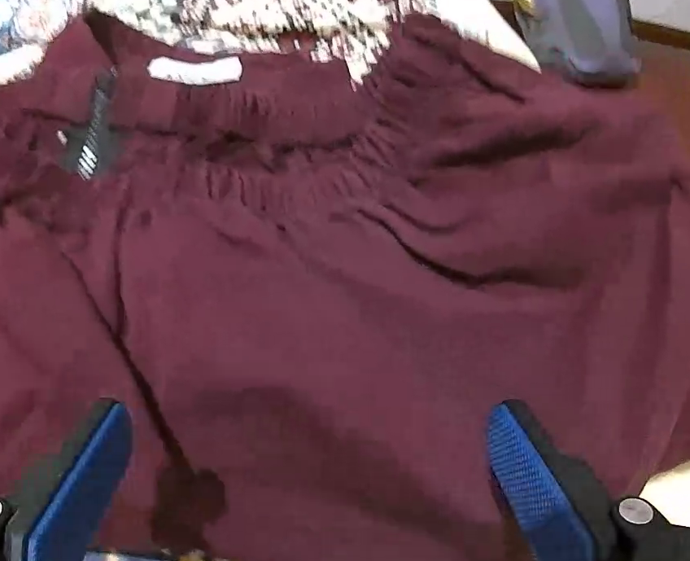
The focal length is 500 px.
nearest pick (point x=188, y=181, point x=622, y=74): point x=188, y=181
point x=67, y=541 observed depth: 0.069 m
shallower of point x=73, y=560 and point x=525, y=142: point x=73, y=560
